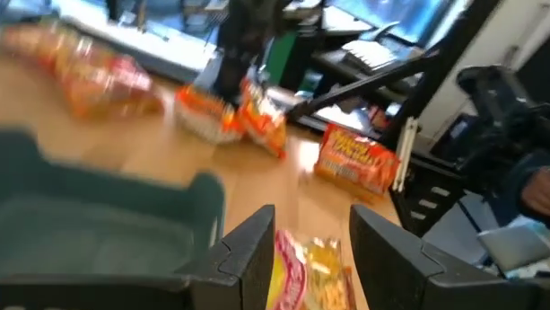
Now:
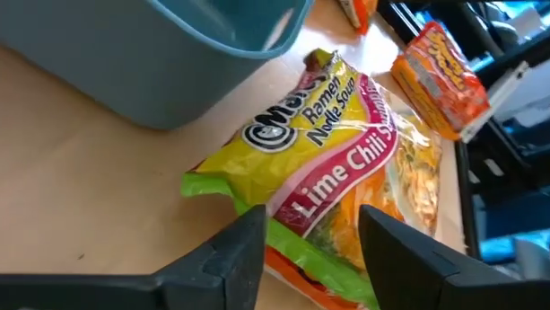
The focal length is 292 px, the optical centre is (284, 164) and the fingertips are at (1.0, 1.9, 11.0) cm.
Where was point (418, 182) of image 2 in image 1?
[327, 295]
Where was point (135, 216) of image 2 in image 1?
out of view
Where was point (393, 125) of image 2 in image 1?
[301, 264]
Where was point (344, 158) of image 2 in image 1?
out of view
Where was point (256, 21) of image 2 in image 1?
[202, 217]
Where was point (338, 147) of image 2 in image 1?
[274, 305]
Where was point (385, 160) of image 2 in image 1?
[302, 295]
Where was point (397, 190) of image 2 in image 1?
out of view
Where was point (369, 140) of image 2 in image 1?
[289, 288]
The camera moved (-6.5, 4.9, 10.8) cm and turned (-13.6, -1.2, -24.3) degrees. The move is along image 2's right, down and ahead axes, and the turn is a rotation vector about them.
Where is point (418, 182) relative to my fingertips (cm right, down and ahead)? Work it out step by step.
Same point in image 1: (327, 295)
Lens distortion: small
Without the rotation = (327, 295) rotated by (13.6, 1.2, 24.3) degrees = (290, 227)
Shift in x = 290 - 418 = -128 px
Pixels from centre = 290 - 284 = 6 px
Depth = (focal length × move right - pixels from centre × move ahead) / shift = (292 × (-6.5) - 6 × 10.8) / (-128) = (-1898 - 64.8) / (-128) = -1962.8 / (-128) = 15.3 cm
Right of the camera = (x - centre x) × depth / focal length = (418 - 284) × 15.3 / 292 = 7.0 cm
Down from the camera = (y - centre y) × depth / focal length = (182 - 164) × 15.3 / 292 = 0.9 cm
Offset = (right, down, depth) - fingertips = (7.0, 0.9, 15.3) - (1.0, 1.9, 11.0) = (6.0, -1.0, 4.3) cm
Between the fingers? no
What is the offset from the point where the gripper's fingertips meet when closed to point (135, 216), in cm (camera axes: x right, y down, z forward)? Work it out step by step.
Same point in image 1: out of view, so can't triangulate
Estimated depth ≈ 13.6 cm
Right of the camera = (x - centre x) × depth / focal length = (135 - 284) × 13.6 / 292 = -6.9 cm
Down from the camera = (y - centre y) × depth / focal length = (216 - 164) × 13.6 / 292 = 2.4 cm
Offset = (right, down, depth) - fingertips = (-6.9, 2.4, 13.6) - (1.0, 1.9, 11.0) = (-7.9, 0.5, 2.6) cm
Between the fingers? no
